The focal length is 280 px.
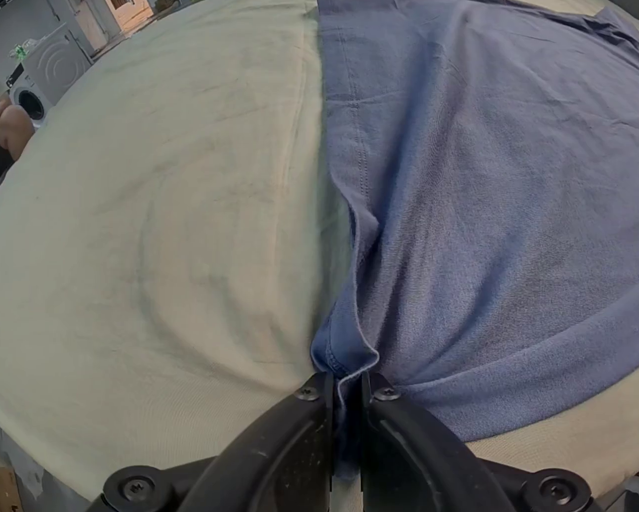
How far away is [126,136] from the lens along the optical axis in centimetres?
22.4

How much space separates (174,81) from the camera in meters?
0.26

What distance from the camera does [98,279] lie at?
6.26 inches

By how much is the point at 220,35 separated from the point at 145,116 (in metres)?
0.18

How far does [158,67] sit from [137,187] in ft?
0.87

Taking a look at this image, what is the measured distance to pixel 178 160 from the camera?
18.6 centimetres

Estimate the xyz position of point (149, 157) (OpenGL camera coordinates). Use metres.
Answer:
(-0.137, 0.077, -0.194)

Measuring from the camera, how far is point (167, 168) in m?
0.18

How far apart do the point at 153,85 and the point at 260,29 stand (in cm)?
14.9

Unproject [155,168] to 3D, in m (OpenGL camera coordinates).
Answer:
(-0.126, 0.065, -0.187)

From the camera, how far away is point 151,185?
0.599 feet

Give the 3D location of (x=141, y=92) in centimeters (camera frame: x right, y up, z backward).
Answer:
(-22.7, 19.9, -27.2)

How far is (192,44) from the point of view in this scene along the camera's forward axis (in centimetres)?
31.9

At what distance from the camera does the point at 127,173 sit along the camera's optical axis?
0.19m

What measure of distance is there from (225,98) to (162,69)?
20.6 cm

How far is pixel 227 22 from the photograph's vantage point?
33.8cm
